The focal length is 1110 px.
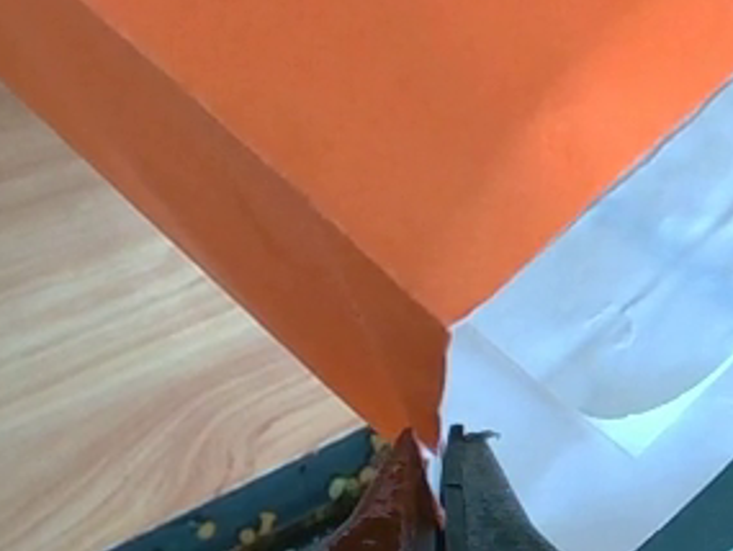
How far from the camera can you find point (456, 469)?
0.399ft

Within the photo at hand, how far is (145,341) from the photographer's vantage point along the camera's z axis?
1.206ft

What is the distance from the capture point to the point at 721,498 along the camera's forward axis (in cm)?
51.3

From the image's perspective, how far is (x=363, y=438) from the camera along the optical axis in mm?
431

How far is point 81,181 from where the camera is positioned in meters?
0.346
